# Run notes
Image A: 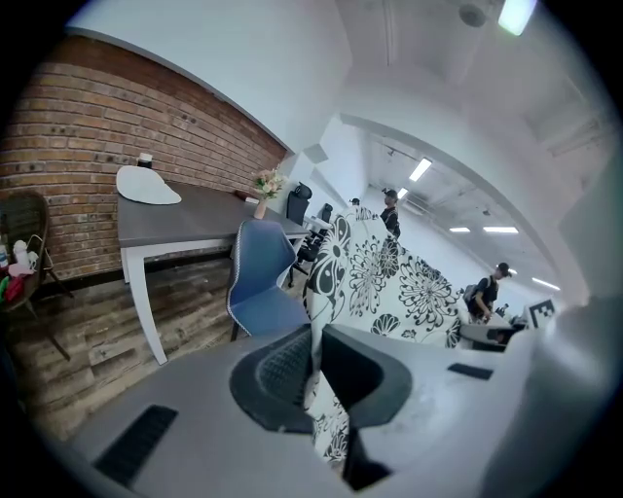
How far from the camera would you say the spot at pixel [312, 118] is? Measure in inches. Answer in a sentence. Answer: That's 51.0 inches.
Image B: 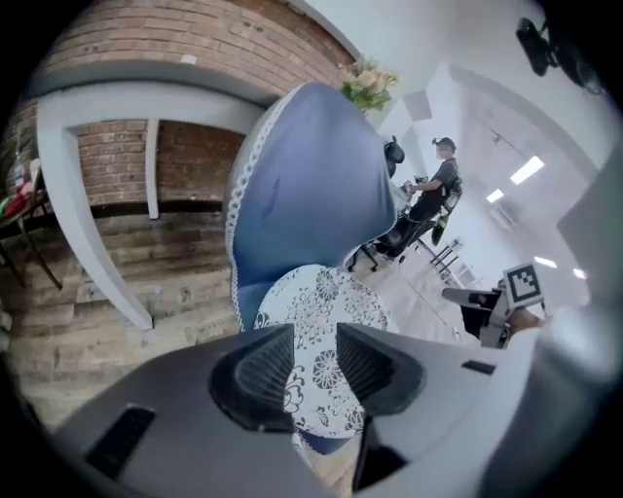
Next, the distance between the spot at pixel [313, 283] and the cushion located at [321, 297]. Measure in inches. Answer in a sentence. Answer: The distance is about 1.5 inches.
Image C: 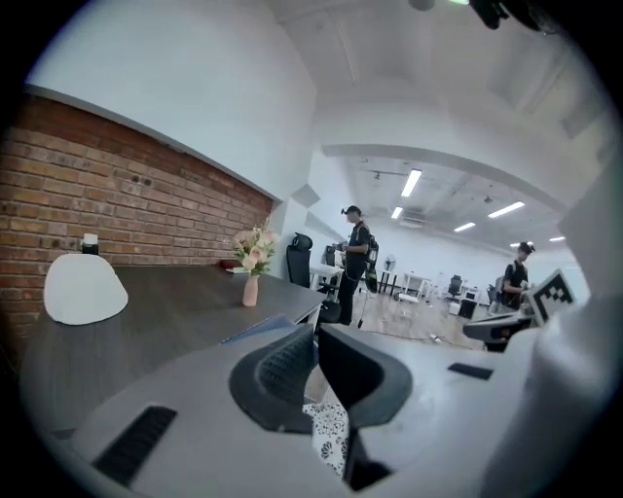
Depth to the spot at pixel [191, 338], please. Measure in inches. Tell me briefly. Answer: 11.6 inches or so.
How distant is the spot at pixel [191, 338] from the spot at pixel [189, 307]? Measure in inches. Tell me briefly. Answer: Roughly 6.6 inches in a straight line.
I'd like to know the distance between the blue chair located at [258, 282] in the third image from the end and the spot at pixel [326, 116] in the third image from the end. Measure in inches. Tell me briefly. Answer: Estimated: 71.1 inches.
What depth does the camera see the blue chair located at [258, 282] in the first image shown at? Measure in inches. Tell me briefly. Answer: 27.9 inches from the camera.
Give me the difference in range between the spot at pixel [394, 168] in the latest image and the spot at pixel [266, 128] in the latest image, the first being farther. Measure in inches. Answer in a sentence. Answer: That's about 71.1 inches.
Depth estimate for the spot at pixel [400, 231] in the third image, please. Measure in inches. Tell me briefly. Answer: Estimated at 195.7 inches.
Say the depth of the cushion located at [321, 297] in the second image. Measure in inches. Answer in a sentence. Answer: It's about 13.9 inches away.
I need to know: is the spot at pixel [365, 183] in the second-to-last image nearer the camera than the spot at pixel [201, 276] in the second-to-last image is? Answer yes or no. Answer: yes
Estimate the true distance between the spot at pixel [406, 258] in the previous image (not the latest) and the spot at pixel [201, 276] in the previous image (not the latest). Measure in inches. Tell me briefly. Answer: 121.9 inches or so.
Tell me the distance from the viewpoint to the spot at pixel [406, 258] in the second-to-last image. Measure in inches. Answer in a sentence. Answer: It's 102.2 inches away.
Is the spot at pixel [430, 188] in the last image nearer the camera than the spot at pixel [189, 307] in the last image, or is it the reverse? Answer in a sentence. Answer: The spot at pixel [189, 307] in the last image is in front.
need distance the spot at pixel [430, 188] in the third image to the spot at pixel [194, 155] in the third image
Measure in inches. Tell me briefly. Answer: About 178.1 inches.
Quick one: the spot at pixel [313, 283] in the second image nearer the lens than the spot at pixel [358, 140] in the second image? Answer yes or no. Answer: no
